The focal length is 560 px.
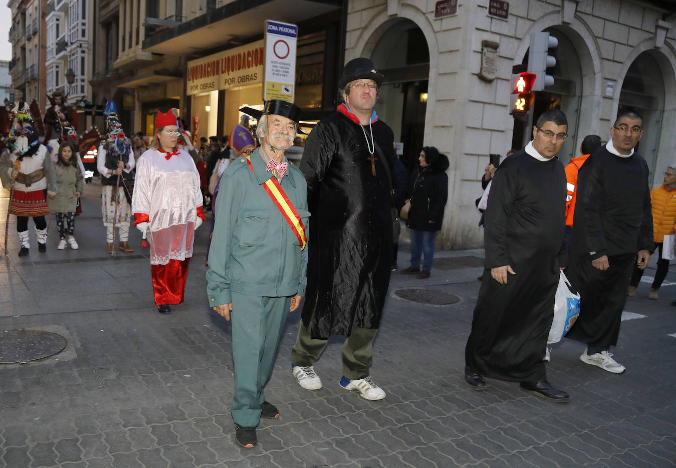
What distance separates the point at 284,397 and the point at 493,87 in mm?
9289

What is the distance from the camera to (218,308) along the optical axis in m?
3.18

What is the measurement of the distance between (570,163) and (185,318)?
460cm

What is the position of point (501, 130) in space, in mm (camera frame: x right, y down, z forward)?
(3445, -2180, 11859)

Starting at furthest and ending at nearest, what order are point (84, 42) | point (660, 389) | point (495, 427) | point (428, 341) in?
point (84, 42)
point (428, 341)
point (660, 389)
point (495, 427)

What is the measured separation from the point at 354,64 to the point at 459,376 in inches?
105

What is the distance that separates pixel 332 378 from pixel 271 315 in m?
1.43

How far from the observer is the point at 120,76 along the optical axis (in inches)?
1204

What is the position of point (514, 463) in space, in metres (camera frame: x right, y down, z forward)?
(1.04, 1.36, 3.33)

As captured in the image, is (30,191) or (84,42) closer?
(30,191)

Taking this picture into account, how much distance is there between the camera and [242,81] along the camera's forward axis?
17.8 meters

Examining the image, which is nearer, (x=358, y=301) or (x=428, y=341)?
(x=358, y=301)

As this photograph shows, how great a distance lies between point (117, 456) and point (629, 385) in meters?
4.05

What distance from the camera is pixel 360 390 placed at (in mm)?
4142

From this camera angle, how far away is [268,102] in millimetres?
3329

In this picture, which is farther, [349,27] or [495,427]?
[349,27]

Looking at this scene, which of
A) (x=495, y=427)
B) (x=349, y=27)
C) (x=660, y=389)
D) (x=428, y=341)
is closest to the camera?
(x=495, y=427)

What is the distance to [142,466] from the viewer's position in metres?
3.04

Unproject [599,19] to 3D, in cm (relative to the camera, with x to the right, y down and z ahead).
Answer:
(624, -511, 1337)

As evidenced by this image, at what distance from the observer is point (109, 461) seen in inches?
121

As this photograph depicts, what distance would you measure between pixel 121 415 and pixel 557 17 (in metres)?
12.4

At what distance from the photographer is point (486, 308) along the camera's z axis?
4.38 meters

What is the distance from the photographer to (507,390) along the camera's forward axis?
449cm
